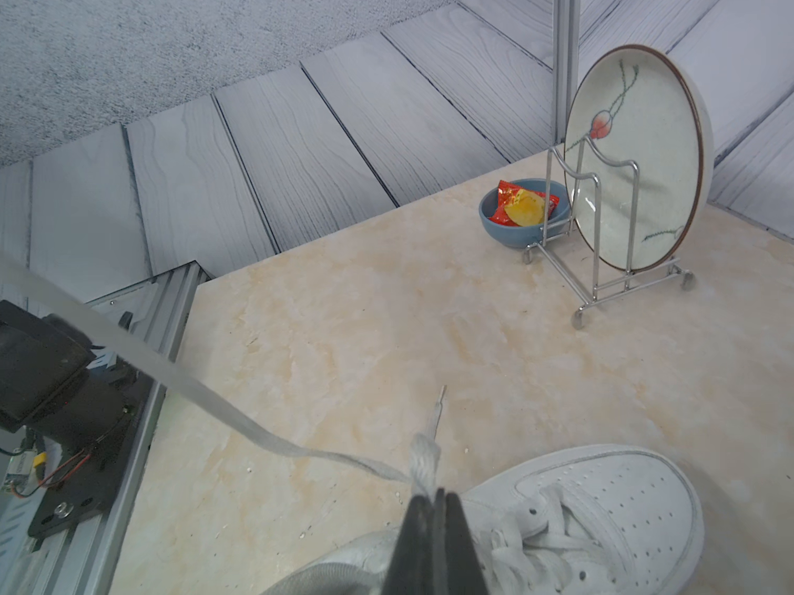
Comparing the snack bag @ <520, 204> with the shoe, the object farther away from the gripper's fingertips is the snack bag.
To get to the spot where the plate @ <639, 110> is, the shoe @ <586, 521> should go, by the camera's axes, 8.7 cm to the right, 25.5 cm up and 10.2 cm forward.
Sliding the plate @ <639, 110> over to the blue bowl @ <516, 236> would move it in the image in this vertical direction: down.
